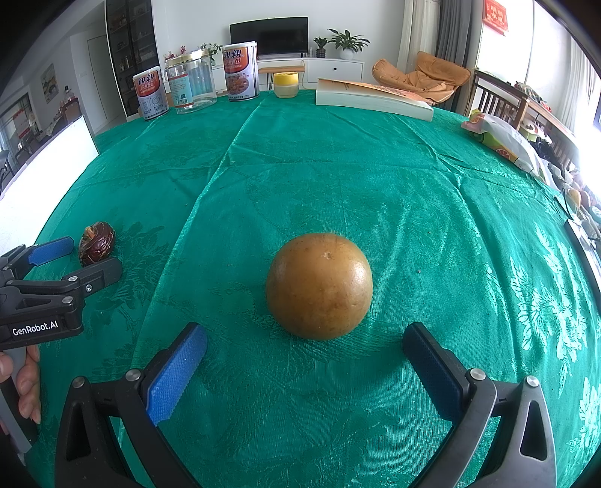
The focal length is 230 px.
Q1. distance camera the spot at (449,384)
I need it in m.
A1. 0.060 metres

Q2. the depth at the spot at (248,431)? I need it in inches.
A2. 3.2 inches

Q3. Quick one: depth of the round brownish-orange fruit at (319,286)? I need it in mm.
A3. 85 millimetres

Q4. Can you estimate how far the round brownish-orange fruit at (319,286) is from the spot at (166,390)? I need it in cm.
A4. 7.2 centimetres

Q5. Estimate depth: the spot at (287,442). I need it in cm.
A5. 7.9 centimetres

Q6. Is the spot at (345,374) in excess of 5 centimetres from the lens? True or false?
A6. True

